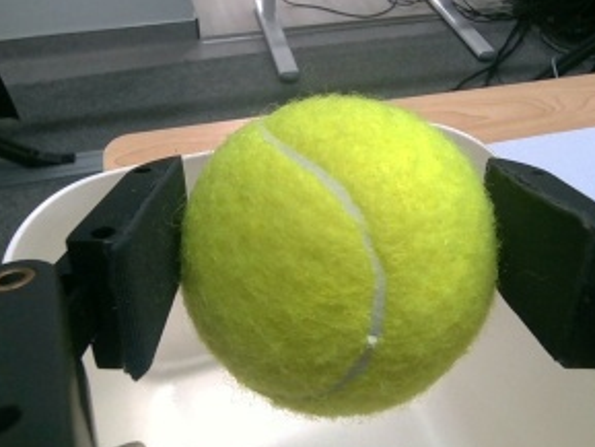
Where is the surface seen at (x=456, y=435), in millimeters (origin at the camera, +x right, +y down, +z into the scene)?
(85, 114, 236)

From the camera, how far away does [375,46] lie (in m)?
1.75

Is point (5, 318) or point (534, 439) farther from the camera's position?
point (534, 439)

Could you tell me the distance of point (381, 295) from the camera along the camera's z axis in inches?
3.06

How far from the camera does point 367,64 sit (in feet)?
5.46

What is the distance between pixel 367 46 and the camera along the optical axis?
1.75 m

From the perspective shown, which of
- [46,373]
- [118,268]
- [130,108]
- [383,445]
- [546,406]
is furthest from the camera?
[130,108]

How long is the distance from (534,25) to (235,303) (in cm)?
223.4

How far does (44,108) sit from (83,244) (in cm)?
160.0

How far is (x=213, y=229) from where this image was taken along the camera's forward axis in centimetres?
8.9

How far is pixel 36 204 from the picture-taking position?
1.22 metres

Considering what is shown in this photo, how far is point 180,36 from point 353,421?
5.564 feet

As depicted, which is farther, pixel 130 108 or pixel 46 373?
pixel 130 108

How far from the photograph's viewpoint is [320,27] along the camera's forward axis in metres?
1.80

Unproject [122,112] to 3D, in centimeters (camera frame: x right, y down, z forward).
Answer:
(-55.7, -35.4, 143.1)

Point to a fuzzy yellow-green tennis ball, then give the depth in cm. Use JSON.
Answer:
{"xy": [336, 252], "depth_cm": 7.7}

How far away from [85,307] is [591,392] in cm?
16.7

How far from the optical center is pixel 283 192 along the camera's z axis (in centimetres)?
8.1
